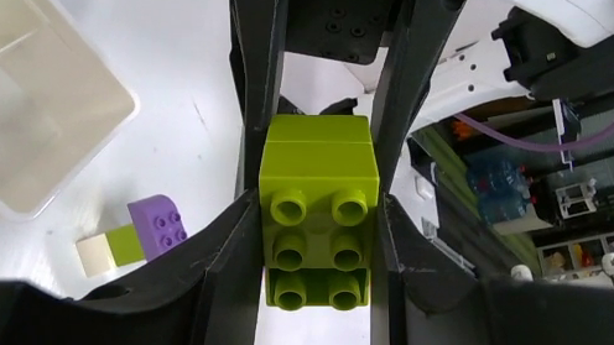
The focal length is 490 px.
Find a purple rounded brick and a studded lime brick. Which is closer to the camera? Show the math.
Purple rounded brick: pixel (154, 214), depth ≈ 39.0 cm
Studded lime brick: pixel (319, 174), depth ≈ 13.0 cm
Compare the depths: 13.0 < 39.0
Answer: studded lime brick
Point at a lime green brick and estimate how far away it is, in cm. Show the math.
Pixel: (124, 242)
Endpoints: (119, 227), (130, 263)
Size in pixels = sqrt((130 - 119)^2 + (263 - 227)^2) = 38 px
Actual size ≈ 3.1 cm
Depth = focal length * actual size / size in pixels = 490 * 3.1 / 38 = 40.0 cm
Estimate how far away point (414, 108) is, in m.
0.160
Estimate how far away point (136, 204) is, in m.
0.391
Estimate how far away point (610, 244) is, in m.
4.711
